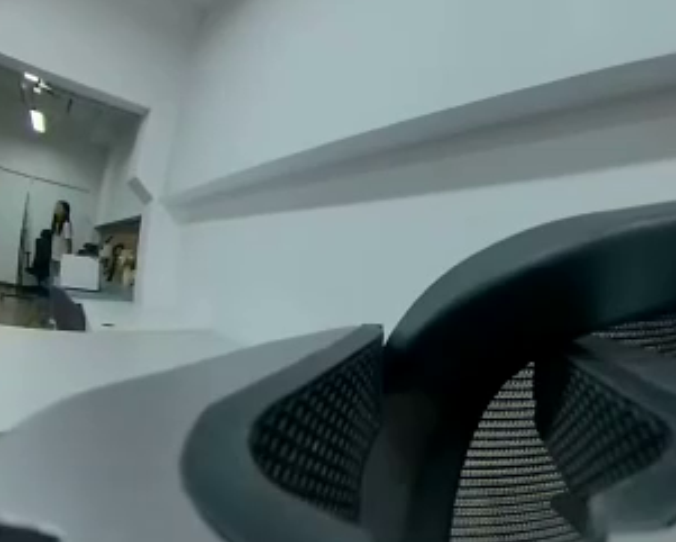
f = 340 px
> How far does the spot at pixel (293, 16) sit from the spot at pixel (355, 192)?
Options: 501 mm | 1540 mm | 2700 mm | 878 mm
878 mm
> Is the spot at pixel (293, 16) nearer to the point the photo was taken from than the spot at pixel (450, 241)?
Options: Yes | No
No
> Pick the nearer of the spot at pixel (355, 192) and the spot at pixel (203, 286).
Options: the spot at pixel (355, 192) | the spot at pixel (203, 286)
the spot at pixel (355, 192)
> Which has the larger distance to the camera, the spot at pixel (569, 12) or the spot at pixel (160, 246)?
Options: the spot at pixel (569, 12) | the spot at pixel (160, 246)
the spot at pixel (160, 246)
> How far is the spot at pixel (450, 241) from the spot at pixel (160, 246)?
Options: 1075 mm | 2169 mm
2169 mm
> What's the distance from my viewpoint to the spot at pixel (349, 221)?
Options: 626 mm | 340 mm | 2118 mm | 1152 mm
1152 mm
